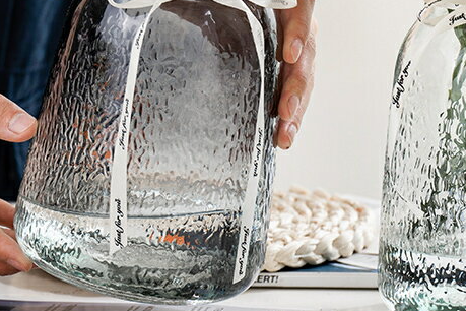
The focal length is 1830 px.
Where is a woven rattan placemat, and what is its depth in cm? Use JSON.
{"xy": [314, 229], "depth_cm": 121.9}
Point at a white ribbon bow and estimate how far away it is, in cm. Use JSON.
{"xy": [153, 1], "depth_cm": 98.3}
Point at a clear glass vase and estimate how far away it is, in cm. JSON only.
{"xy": [163, 126], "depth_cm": 97.7}
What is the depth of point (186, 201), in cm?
97.9
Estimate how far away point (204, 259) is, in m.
0.988
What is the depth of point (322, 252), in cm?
117.2
